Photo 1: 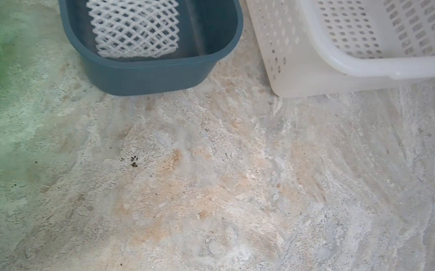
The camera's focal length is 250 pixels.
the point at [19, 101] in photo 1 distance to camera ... 204 mm.
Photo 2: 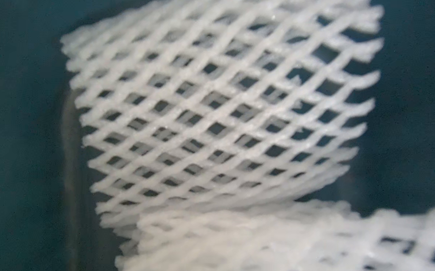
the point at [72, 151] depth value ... 101 mm.
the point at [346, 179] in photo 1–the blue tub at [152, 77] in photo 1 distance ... 239 mm.
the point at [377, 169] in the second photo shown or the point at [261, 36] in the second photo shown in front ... The point at [261, 36] in the second photo shown.
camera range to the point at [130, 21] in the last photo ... 84 mm.
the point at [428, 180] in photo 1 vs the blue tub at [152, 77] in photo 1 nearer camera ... The blue tub at [152, 77] in photo 1.
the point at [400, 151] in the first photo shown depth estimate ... 352 mm.
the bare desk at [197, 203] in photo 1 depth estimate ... 238 mm.
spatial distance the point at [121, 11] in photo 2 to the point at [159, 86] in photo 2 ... 27 mm.
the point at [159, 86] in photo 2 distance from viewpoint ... 88 mm.
